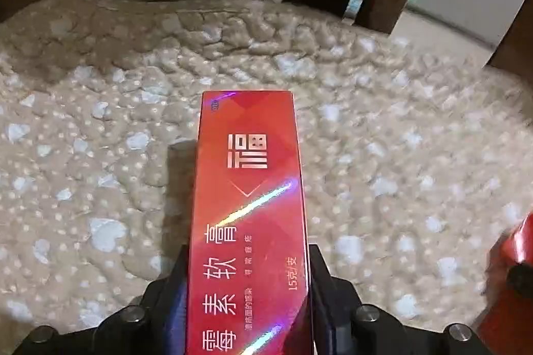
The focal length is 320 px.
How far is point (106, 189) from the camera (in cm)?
14.5
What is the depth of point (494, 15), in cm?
114.0
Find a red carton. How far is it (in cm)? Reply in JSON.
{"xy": [250, 352], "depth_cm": 8.6}
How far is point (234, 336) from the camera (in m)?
0.088
